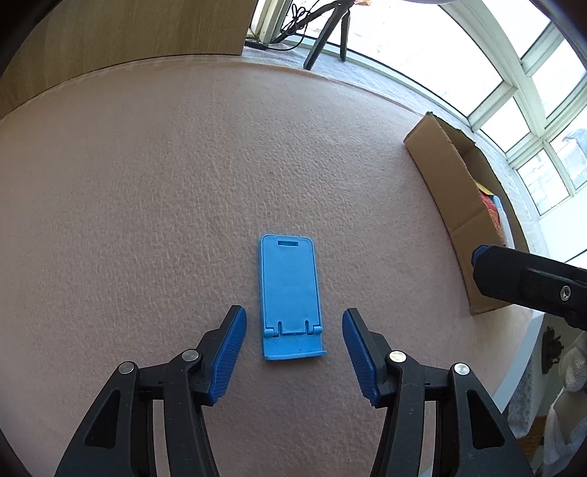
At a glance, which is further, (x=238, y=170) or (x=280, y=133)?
(x=280, y=133)

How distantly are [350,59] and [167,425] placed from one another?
0.646 metres

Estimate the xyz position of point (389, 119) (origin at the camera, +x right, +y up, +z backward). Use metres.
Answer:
(0.152, 0.193, -0.308)

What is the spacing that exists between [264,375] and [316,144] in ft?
0.655

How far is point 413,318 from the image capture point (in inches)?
6.23

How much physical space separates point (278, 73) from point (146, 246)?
291 millimetres

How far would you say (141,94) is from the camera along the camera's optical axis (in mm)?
177

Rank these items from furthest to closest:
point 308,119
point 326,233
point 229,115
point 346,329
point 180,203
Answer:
1. point 308,119
2. point 229,115
3. point 326,233
4. point 180,203
5. point 346,329

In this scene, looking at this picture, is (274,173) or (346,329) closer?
(346,329)

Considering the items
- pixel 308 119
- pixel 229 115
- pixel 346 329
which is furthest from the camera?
pixel 308 119

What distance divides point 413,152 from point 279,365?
294 mm

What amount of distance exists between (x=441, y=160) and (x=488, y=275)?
0.220 metres

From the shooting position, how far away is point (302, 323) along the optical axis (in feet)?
0.410

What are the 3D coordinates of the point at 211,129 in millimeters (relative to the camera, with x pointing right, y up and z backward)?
(-73, 98, -178)

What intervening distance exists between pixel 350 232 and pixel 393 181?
10.1 cm

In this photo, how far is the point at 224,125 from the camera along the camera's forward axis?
0.185m

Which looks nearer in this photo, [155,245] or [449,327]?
[155,245]

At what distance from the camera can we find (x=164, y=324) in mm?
105

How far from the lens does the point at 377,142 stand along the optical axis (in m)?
0.254

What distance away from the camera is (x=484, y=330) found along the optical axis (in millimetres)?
185

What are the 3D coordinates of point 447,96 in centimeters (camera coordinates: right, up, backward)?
(56.1, 53.4, -57.3)

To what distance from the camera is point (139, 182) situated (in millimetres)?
136

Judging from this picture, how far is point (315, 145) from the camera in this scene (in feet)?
0.686
